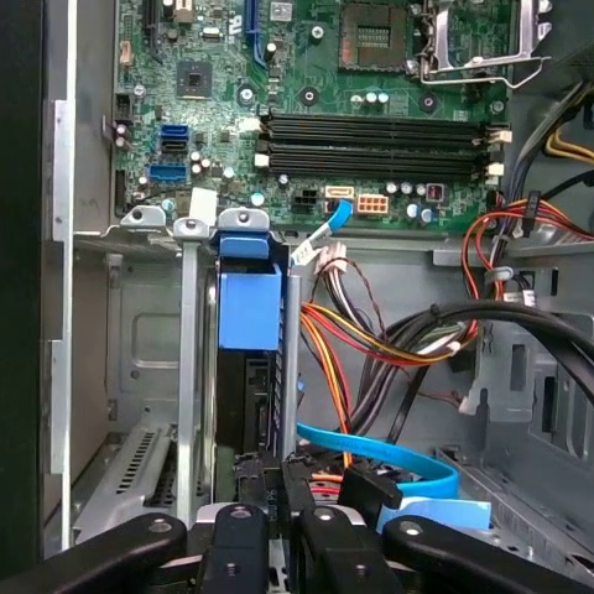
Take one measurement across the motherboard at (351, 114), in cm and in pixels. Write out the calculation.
True size ≈ 24.2 cm
Edges: (115, 111), (505, 117)
Apparent size = √((505 − 115)² + (117 − 111)²) = 390 px
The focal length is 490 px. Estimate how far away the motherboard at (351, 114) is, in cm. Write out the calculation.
Distance = focal length × true size ÷ apparent size = 490 × 24.2 ÷ 390 = 30.4 cm
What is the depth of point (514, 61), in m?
0.282
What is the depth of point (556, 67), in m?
0.279
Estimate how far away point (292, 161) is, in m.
0.299
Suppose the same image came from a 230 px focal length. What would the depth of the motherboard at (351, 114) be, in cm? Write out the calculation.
Distance = focal length × true size ÷ apparent size = 230 × 24.2 ÷ 390 = 14.3 cm
